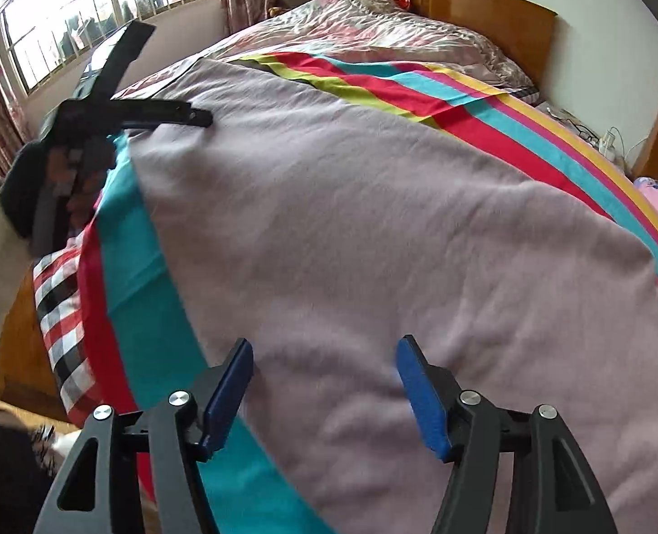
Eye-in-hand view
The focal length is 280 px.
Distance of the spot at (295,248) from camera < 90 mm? no
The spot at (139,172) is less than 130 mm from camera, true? no
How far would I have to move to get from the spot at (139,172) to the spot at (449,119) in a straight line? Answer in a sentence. The 3D distance between the spot at (139,172) and the spot at (449,119) comes to 326 mm.
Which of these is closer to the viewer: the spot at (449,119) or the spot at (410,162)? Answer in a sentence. In this photo, of the spot at (449,119) and the spot at (410,162), the one closer to the camera is the spot at (410,162).
